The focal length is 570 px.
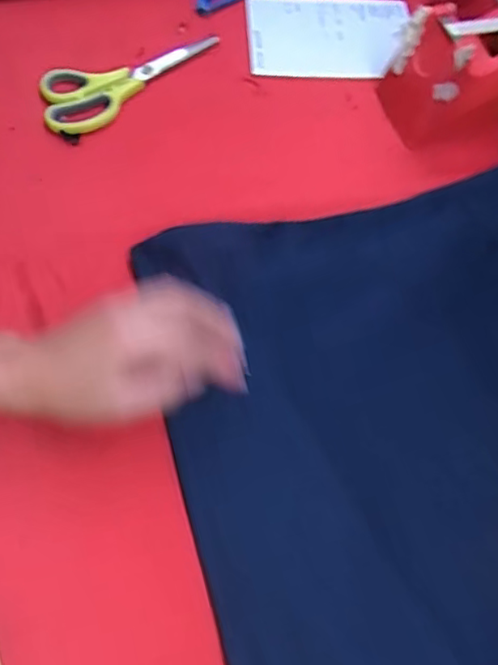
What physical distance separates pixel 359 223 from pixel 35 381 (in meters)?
0.297

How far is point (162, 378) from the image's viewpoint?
340 millimetres

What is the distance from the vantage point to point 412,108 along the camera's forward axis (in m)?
0.532

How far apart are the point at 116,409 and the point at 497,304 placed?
1.099ft

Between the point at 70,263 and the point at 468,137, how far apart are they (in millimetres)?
376

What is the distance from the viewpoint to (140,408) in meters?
0.339

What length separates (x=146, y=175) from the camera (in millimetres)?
494

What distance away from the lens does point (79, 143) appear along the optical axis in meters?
0.501

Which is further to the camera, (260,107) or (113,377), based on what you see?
(260,107)

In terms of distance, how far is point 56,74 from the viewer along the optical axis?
0.522 m

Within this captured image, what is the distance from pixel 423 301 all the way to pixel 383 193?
0.365ft

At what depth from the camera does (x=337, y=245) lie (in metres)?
0.478

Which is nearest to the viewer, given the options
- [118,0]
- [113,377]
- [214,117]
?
[113,377]

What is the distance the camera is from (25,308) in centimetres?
44.0

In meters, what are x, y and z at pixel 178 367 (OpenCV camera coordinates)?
(-0.044, 0.022, 0.345)

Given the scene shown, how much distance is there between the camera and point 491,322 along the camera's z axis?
0.501m

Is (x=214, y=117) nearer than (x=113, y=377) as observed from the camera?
No

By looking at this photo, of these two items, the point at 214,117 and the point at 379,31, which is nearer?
the point at 214,117

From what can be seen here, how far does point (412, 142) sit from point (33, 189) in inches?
13.43

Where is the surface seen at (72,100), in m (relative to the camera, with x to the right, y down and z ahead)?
(-0.160, -0.205, 0.513)

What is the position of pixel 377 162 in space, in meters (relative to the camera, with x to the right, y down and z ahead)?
(0.114, -0.153, 0.551)

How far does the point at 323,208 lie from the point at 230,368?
223 millimetres

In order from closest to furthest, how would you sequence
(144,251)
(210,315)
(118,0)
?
(210,315), (144,251), (118,0)
